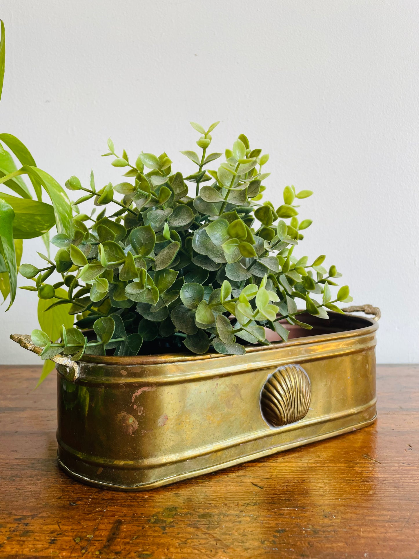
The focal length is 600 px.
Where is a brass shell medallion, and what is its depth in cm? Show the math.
Location: (285, 396)
Opposite edges: (272, 426), (299, 365)
Span in the image = sqrt((299 - 272)^2 + (426 - 365)^2) = 67 px
Real span ≈ 5.3 cm
Depth = focal length * real span / span in the image = 600 * 5.3 / 67 = 47.5 cm
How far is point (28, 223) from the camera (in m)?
0.49
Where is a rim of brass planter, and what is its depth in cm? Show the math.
Location: (248, 347)
Opposite edges: (81, 361), (376, 325)
Span in the image = sqrt((376 - 81)^2 + (361 - 325)^2) = 297 px
Real span ≈ 21.0 cm
Depth = focal length * real span / span in the image = 600 * 21.0 / 297 = 42.4 cm
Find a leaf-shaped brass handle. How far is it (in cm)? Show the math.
Location: (58, 359)
Opposite edges: (12, 334), (79, 374)
Span in the image = sqrt((79 - 12)^2 + (374 - 334)^2) = 78 px
Real span ≈ 5.6 cm
Depth = focal length * real span / span in the image = 600 * 5.6 / 78 = 43.1 cm
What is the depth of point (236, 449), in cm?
45.9
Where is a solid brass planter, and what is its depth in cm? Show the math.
Location: (212, 405)
Opposite edges: (58, 436), (373, 372)
Span in the image = sqrt((373 - 58)^2 + (436 - 372)^2) = 321 px
Real span ≈ 23.6 cm
Depth = focal length * real span / span in the image = 600 * 23.6 / 321 = 44.1 cm
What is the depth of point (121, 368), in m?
0.41
